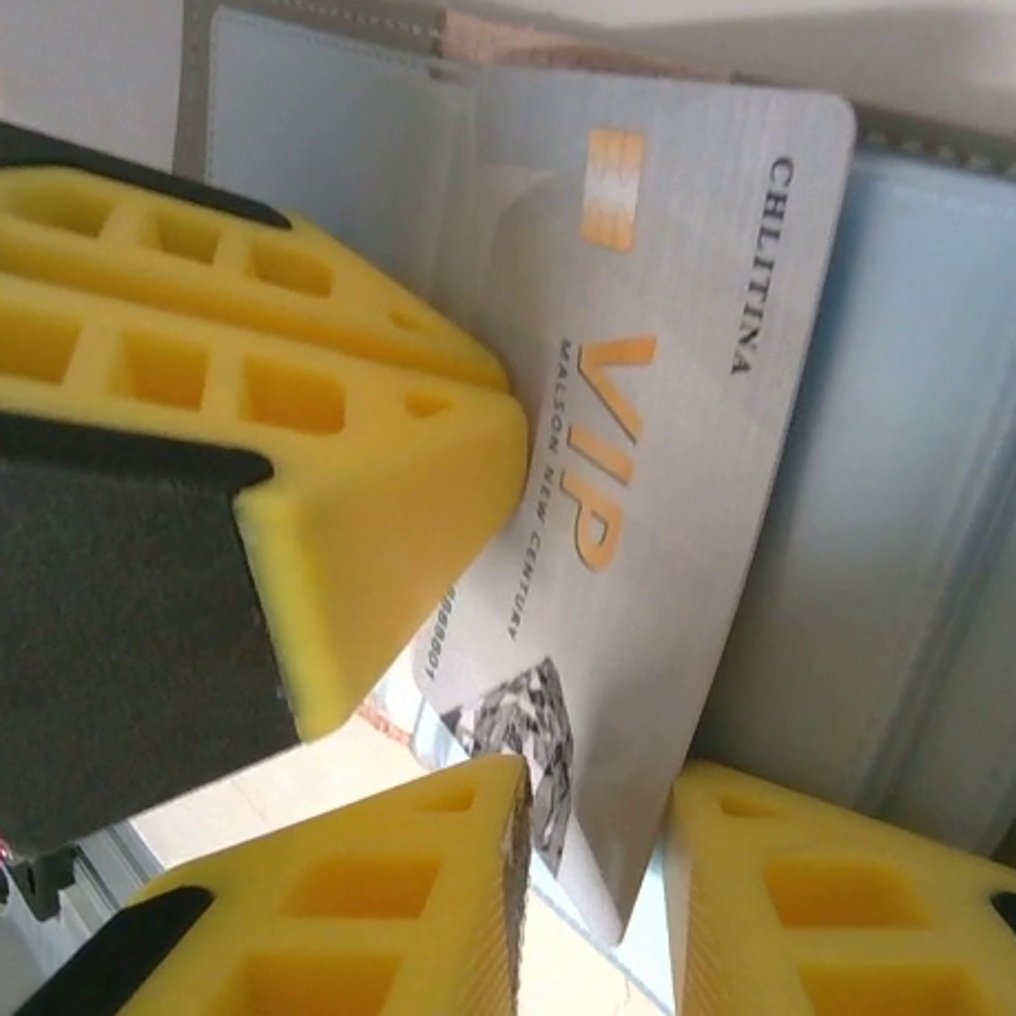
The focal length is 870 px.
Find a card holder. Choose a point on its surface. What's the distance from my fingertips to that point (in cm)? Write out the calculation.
Where the fingertips would meet: at (597, 795), depth ≈ 9.4 cm
Card holder: at (966, 275), depth ≈ 6.5 cm
Ahead = object depth - fingertip depth = 6.5 - 9.4 = -2.9 cm
Right of the fingertips ≈ 2.7 cm
Down from the fingertips ≈ -4.9 cm
Distance = √(ahead² + right² + down²) = √((-2.9)² + 2.7² + (-4.9)²) = 6.3 cm
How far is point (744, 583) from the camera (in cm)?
8.3
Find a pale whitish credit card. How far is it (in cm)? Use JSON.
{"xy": [636, 246], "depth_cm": 8.4}
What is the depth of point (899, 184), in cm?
6.7
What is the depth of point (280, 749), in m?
0.090
